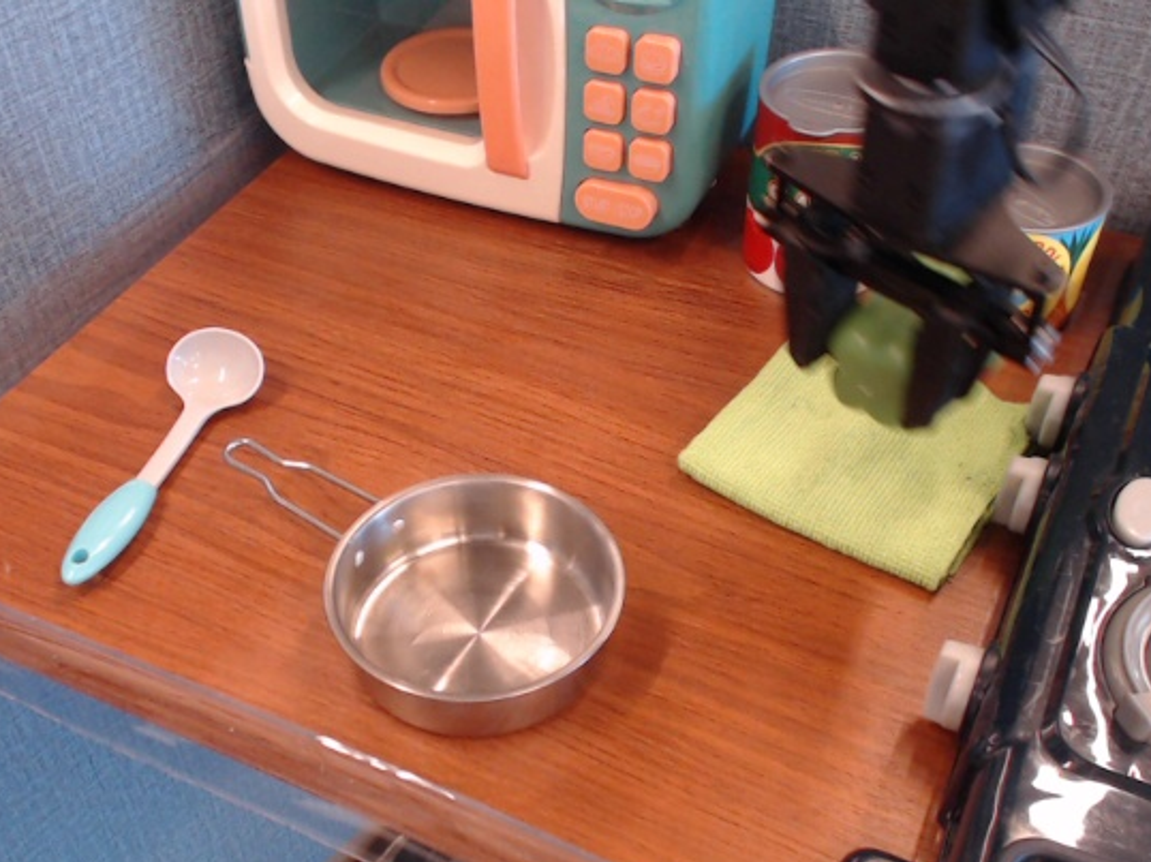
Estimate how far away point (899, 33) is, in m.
0.338
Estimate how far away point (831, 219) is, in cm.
40.7
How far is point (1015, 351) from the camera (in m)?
0.376
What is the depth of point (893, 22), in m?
0.338
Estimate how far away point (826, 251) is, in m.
0.408
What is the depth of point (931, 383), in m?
0.396
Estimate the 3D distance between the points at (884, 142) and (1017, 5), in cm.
5.2
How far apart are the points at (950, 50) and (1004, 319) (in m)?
0.081
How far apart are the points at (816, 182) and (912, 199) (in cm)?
3.8
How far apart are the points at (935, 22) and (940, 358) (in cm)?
9.8
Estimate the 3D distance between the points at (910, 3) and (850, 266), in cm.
9.2
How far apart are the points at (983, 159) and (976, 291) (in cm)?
3.7
